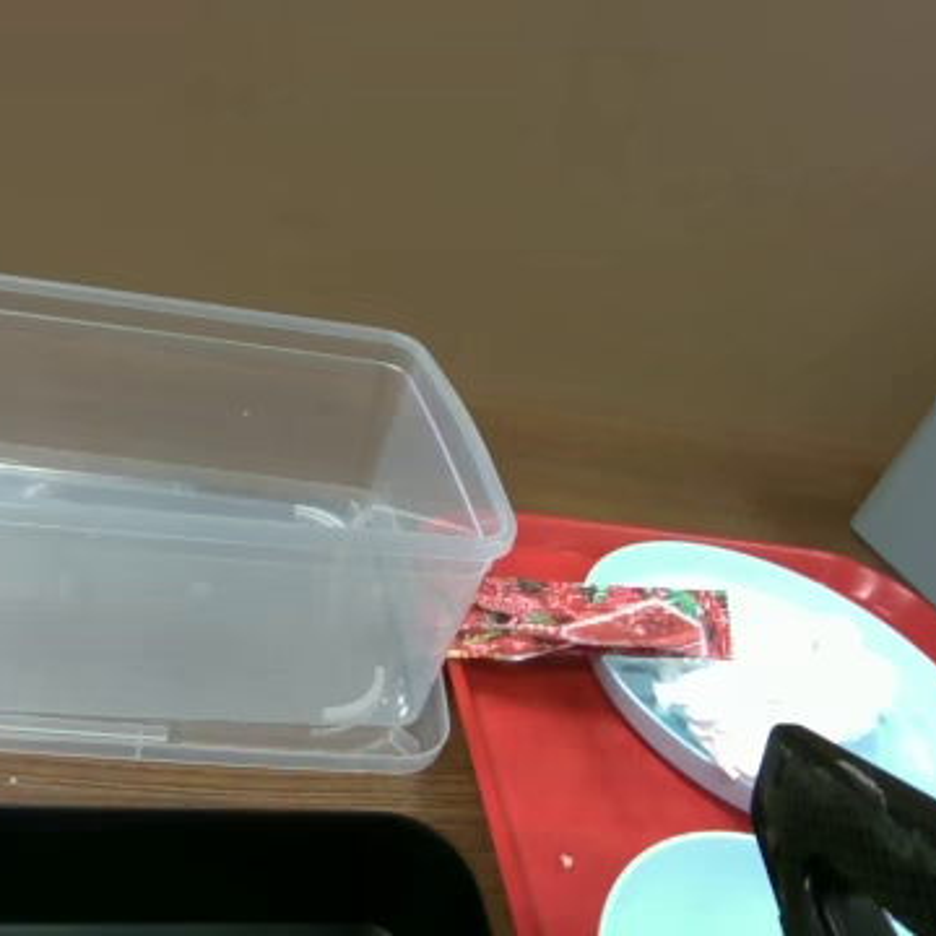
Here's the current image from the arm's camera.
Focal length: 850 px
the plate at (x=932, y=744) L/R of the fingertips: right
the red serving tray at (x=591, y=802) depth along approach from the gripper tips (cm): 15.9
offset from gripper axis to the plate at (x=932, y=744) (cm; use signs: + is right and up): +25.7, -19.9
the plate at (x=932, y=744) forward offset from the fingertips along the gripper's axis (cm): 20.8
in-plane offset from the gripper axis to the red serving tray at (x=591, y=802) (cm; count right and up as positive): +9.1, -18.0
